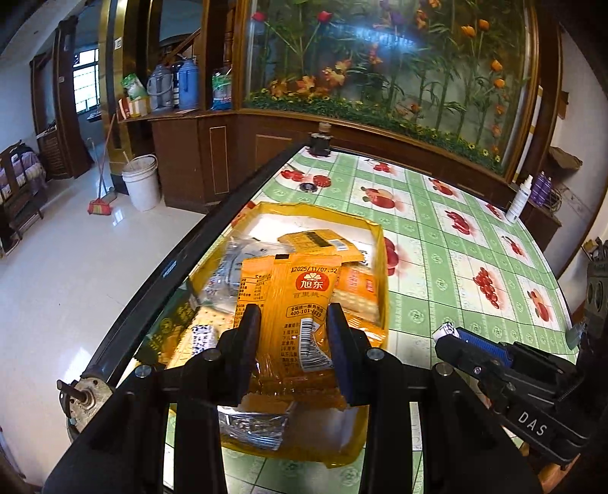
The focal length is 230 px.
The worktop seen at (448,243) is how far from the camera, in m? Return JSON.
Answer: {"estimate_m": 0.371}
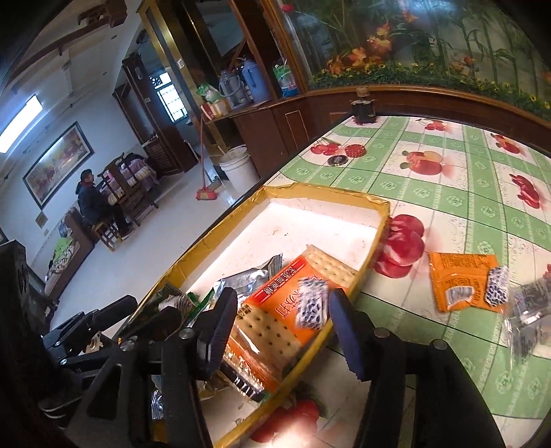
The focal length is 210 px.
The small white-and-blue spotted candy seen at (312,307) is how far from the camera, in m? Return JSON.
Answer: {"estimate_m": 0.141}
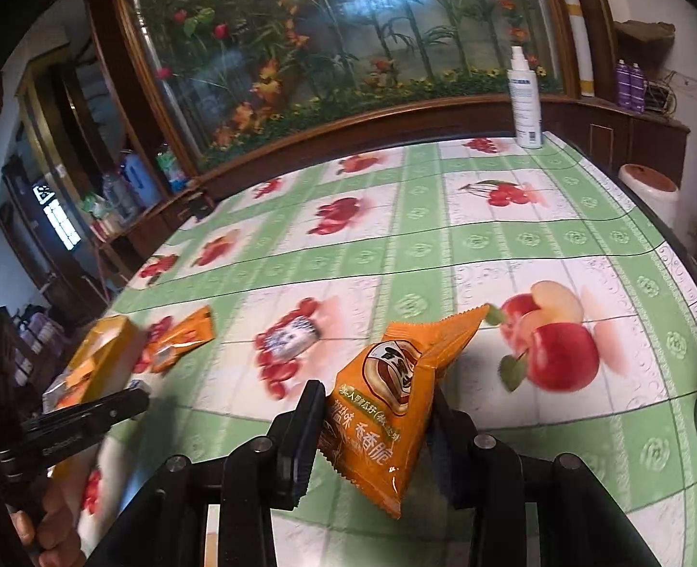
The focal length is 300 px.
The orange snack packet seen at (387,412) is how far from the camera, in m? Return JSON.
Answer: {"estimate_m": 0.092}
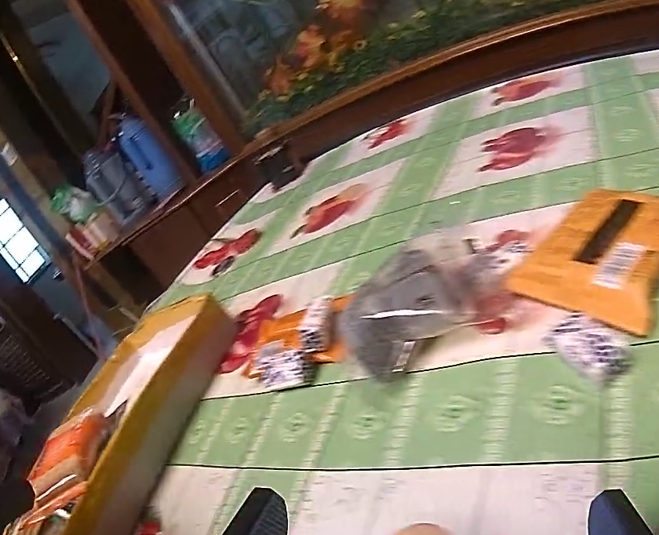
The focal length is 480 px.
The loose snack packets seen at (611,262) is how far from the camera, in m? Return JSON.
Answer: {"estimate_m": 0.196}
